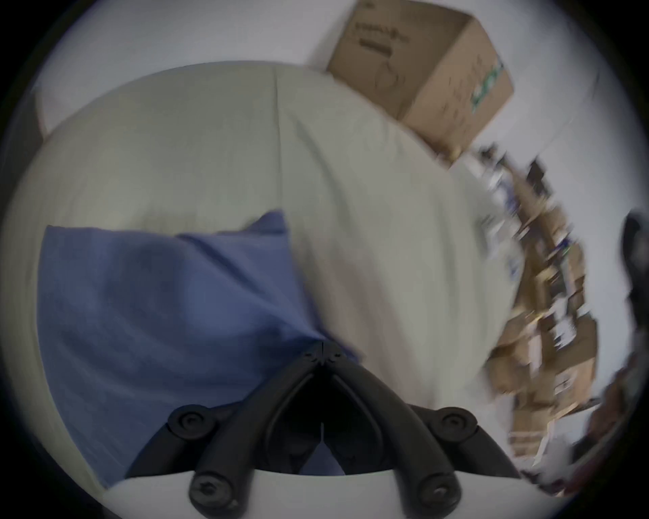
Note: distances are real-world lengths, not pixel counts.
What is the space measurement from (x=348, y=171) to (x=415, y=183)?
14.9cm

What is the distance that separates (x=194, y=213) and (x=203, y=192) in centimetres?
2.5

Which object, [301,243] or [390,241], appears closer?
[301,243]

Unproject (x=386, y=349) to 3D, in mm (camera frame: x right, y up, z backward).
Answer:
(54, -79, -152)

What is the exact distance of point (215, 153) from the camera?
16.4 cm

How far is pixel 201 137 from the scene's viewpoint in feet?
0.553

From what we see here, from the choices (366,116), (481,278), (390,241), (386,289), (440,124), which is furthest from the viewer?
(440,124)

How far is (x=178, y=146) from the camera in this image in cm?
15.2

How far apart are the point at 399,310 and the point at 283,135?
25.2 cm

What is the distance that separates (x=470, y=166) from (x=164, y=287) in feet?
2.243

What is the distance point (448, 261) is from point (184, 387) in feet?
1.060

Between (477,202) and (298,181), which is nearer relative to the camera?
(298,181)

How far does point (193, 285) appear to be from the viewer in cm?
10.5

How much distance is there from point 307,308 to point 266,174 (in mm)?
135

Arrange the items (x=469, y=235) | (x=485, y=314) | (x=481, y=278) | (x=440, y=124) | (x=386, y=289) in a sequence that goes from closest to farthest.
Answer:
(x=386, y=289) < (x=485, y=314) < (x=481, y=278) < (x=469, y=235) < (x=440, y=124)

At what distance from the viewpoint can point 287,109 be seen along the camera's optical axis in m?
0.258

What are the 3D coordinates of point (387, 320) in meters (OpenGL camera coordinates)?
(0.057, -0.055, -0.163)

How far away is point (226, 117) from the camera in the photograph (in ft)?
0.657

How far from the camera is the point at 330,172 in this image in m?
0.212

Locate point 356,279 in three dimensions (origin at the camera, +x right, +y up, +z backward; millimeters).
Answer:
(28, -17, -167)

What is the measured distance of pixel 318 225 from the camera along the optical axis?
17.3 cm

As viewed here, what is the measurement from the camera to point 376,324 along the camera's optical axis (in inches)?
6.19
